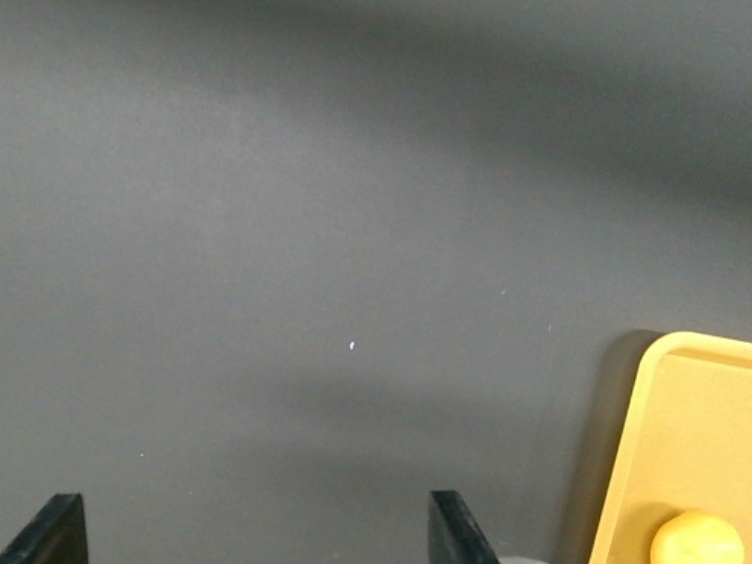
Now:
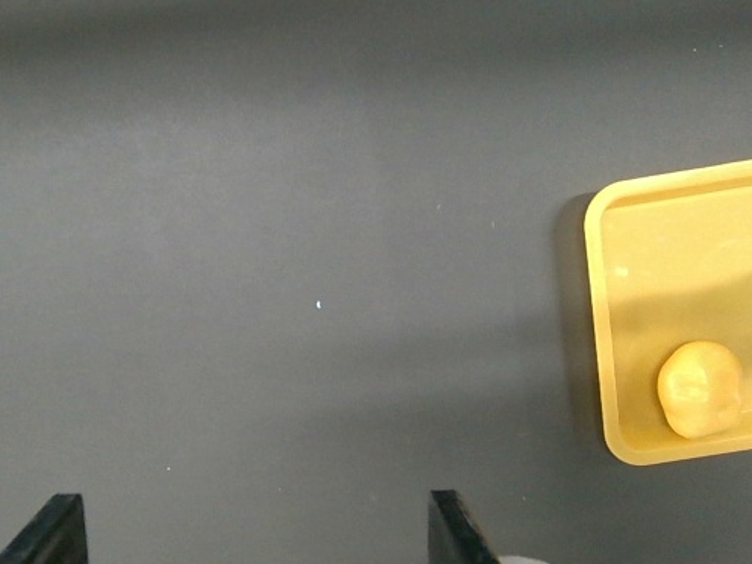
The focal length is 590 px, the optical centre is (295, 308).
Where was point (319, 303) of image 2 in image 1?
[352, 344]
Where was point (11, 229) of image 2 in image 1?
[73, 161]
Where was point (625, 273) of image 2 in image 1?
[663, 420]
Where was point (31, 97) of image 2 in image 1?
[142, 39]
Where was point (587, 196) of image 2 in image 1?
[650, 334]
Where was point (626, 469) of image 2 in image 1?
out of view
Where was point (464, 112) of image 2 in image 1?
[561, 210]
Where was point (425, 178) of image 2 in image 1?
[501, 259]
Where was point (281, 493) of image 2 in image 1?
[246, 518]
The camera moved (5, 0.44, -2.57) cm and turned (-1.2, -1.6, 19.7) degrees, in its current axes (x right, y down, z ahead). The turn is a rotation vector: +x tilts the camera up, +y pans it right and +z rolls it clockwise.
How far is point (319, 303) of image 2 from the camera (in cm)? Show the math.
In image 1: (352, 344)
Lens distortion: small
With the camera's turn undone = (352, 344) rotated by (1.2, 1.6, -19.7) degrees = (375, 308)
Shift in x = 375 − 319 = 56 px
Pixels from centre = 375 − 295 = 80 px
Depth = (focal length × move right − pixels from centre × move ahead) ÷ shift = (590 × 5 − 80 × (-2.57)) ÷ 56 = (2950 − (-205.6)) ÷ 56 = 3155.6 ÷ 56 = 56.4 cm
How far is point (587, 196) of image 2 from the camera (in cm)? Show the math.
In image 1: (650, 334)
Lens distortion: small
With the camera's turn undone = (650, 334) rotated by (1.2, 1.6, -19.7) degrees = (659, 196)
Shift in x = 659 − 587 = 72 px
Pixels from centre = 659 − 295 = 364 px
Depth = (focal length × move right − pixels from centre × move ahead) ÷ shift = (590 × 5 − 364 × (-2.57)) ÷ 72 = (2950 − (-935.48)) ÷ 72 = 3885.48 ÷ 72 = 54.0 cm
